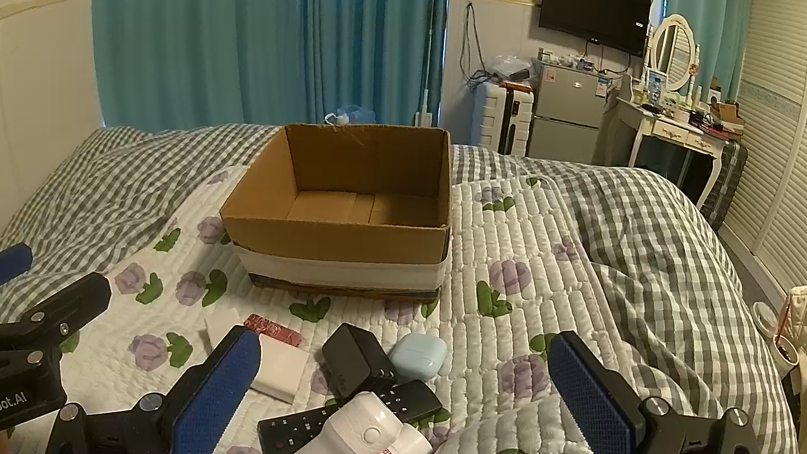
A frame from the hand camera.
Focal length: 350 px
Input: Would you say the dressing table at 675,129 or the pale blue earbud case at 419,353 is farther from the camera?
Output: dressing table
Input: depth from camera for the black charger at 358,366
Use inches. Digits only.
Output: 10.7
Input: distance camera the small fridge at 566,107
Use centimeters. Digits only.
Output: 161.2
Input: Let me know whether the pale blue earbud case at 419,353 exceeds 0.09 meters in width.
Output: nope
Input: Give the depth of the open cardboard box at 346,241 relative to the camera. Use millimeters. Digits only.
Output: 298
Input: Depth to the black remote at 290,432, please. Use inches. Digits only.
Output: 8.6
